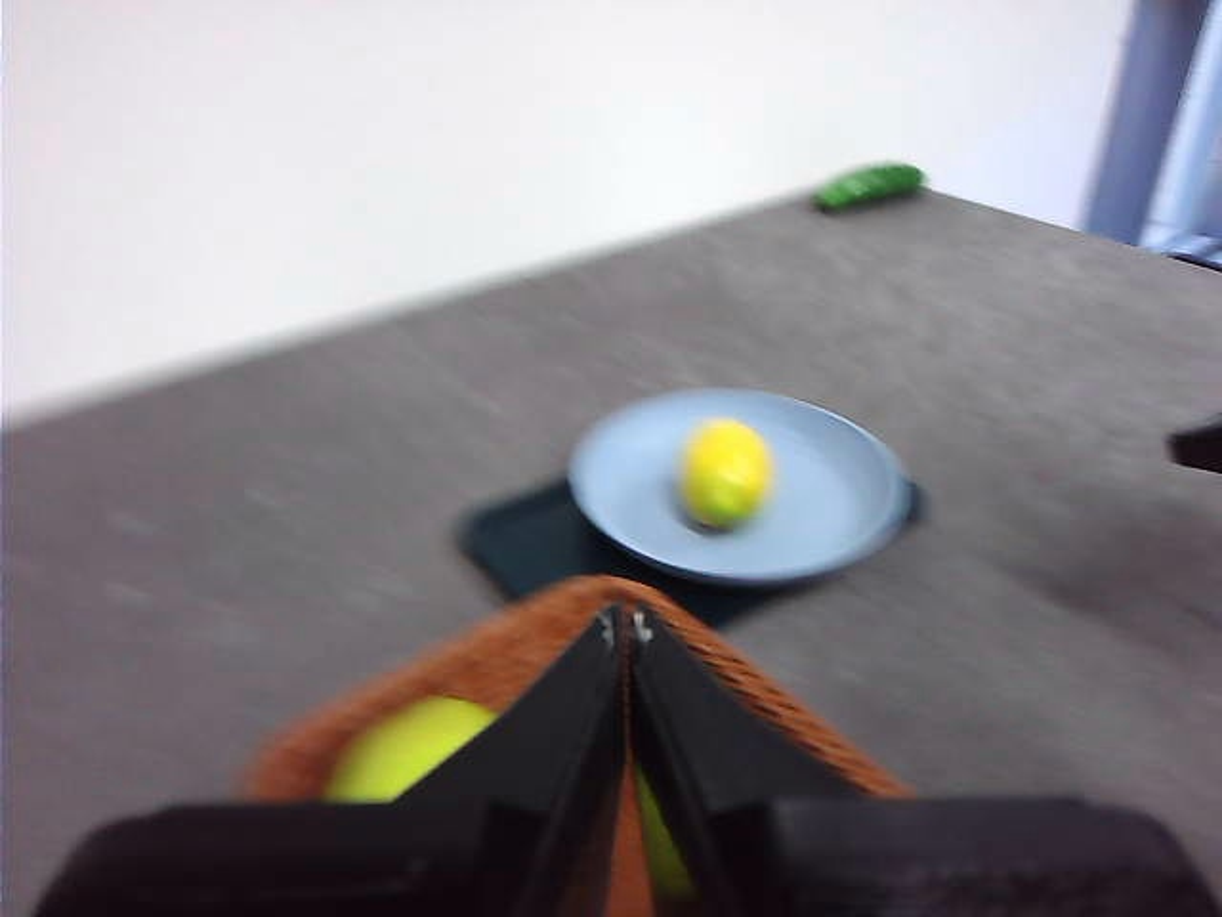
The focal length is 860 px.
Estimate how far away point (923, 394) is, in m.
0.697
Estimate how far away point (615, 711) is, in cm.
11.1
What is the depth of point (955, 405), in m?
0.681
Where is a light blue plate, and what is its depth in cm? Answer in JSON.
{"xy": [841, 501], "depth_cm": 55.7}
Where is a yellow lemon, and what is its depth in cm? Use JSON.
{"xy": [726, 472], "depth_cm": 51.3}
